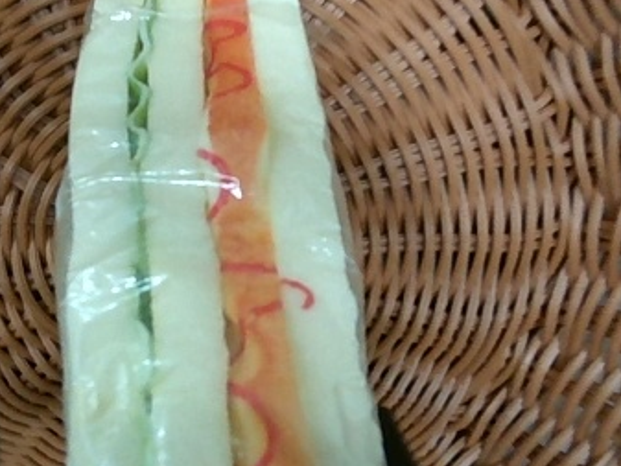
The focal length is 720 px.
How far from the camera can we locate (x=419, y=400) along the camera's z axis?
22.0cm

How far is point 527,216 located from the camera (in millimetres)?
200

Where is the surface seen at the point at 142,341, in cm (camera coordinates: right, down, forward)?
(-2.6, 1.7, 10.9)

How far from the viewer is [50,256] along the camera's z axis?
0.643ft

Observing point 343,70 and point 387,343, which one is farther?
point 387,343

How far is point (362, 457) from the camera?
0.359 ft

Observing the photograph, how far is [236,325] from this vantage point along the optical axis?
0.112 meters

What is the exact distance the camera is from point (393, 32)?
181mm

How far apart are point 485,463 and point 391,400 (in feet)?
0.107

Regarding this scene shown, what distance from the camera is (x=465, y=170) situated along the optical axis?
0.196 meters

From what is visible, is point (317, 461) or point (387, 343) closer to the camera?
point (317, 461)

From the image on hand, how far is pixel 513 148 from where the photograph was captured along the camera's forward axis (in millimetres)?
194

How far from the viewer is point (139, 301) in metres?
0.111

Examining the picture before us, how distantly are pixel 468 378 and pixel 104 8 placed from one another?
0.477 ft

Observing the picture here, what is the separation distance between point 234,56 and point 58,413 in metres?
0.129

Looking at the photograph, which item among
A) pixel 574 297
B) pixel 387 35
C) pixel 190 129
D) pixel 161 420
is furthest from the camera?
pixel 574 297

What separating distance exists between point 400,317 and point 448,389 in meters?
0.029

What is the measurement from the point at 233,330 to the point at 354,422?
0.075ft

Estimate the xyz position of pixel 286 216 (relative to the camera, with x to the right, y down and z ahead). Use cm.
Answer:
(-0.4, -0.3, 12.3)

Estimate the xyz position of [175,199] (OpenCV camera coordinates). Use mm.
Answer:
(-23, -6, 121)

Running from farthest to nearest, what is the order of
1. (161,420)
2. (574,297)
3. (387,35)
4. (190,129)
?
(574,297), (387,35), (190,129), (161,420)

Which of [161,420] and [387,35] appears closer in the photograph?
[161,420]
